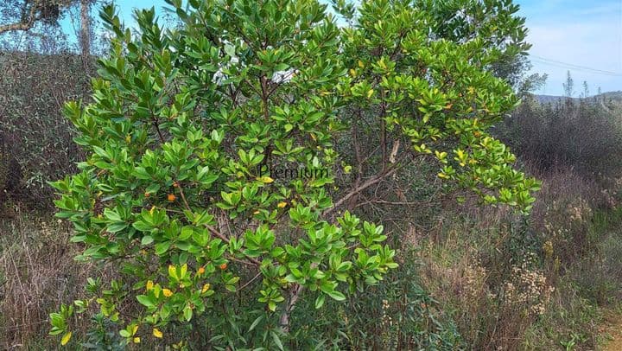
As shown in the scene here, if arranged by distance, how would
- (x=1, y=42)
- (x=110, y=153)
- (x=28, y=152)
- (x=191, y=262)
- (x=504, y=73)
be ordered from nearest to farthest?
(x=110, y=153) < (x=191, y=262) < (x=28, y=152) < (x=1, y=42) < (x=504, y=73)

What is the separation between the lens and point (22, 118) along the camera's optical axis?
198 inches

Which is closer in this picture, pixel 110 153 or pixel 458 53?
pixel 110 153

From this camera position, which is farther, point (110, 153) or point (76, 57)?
point (76, 57)

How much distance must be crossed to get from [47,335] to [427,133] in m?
2.76

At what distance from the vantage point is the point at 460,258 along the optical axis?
4.13 metres

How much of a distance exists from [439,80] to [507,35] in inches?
40.8

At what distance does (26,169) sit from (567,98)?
11834 mm

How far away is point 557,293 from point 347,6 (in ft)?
10.2

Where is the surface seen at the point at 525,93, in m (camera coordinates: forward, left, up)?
(10.14, -5.21, 1.98)

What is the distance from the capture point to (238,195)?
173 centimetres

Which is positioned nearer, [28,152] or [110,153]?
[110,153]

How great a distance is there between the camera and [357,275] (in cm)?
180

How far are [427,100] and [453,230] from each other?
2.85 meters

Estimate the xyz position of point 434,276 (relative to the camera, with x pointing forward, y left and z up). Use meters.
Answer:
(3.67, -1.08, -0.88)

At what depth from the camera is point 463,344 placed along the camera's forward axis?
2865 mm

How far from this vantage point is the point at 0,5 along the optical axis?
10070 mm

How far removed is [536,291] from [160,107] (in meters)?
3.13

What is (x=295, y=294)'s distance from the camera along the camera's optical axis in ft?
7.14

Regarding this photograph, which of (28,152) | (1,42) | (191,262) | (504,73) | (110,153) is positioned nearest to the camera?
(110,153)

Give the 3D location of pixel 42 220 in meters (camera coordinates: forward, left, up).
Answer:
(4.78, 3.07, -0.51)

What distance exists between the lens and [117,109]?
183cm

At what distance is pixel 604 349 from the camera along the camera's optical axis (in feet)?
11.1
